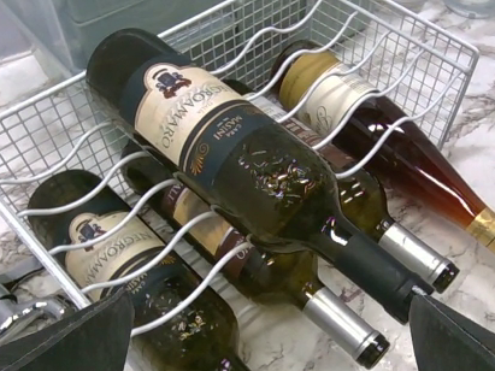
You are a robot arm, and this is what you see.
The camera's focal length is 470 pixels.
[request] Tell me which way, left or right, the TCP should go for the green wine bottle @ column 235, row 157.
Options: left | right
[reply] left
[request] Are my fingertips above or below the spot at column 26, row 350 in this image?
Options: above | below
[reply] above
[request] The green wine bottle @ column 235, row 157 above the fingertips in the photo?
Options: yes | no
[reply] yes
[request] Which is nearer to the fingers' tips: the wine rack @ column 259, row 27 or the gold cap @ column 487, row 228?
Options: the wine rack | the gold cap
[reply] the gold cap
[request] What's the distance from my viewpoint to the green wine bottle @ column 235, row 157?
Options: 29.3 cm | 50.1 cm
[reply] 29.3 cm
